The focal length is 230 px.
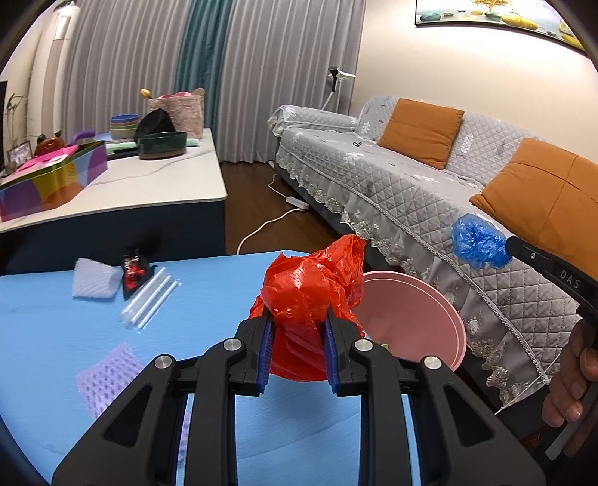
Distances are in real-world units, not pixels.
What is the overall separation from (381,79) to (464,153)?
1170 mm

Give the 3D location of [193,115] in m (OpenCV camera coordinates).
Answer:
(-0.383, -0.461, 0.670)

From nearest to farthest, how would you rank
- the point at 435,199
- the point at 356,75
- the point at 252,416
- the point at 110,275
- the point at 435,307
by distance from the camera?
the point at 252,416, the point at 110,275, the point at 435,307, the point at 435,199, the point at 356,75

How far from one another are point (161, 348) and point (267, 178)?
168.6 centimetres

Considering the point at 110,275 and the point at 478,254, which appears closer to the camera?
the point at 478,254

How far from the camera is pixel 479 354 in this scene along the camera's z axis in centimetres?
40.5

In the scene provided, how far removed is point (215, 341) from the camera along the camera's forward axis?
228mm

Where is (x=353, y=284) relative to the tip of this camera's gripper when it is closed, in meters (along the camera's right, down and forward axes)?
(0.039, -0.006, 0.029)

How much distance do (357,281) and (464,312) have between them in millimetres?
489

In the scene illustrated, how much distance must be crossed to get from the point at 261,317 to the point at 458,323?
16.30 inches

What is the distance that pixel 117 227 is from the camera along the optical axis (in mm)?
257

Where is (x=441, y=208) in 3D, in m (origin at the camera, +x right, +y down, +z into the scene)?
(0.376, -0.095, 0.522)

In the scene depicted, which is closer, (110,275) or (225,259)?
(110,275)

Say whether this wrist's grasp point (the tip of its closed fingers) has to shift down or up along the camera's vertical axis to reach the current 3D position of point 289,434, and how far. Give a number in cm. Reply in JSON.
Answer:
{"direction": "down", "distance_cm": 13.6}

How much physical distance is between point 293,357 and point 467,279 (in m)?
0.534

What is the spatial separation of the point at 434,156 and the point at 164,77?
6.960ft

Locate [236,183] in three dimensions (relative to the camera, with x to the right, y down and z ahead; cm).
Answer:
(-45.2, -43.3, 157.6)

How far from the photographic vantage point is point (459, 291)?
47.6 cm

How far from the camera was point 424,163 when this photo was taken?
108.2 centimetres

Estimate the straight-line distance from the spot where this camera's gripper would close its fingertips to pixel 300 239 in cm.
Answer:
91.1

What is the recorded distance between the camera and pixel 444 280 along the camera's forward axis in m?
0.523

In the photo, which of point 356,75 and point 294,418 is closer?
point 294,418

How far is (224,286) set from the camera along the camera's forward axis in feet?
0.988

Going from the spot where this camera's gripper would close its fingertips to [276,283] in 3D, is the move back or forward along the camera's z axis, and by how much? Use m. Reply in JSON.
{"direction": "back", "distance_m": 0.032}

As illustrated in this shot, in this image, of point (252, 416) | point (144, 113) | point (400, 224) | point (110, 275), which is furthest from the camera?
point (144, 113)

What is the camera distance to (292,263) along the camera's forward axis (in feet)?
0.349

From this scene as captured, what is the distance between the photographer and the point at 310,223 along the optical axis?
1.191m
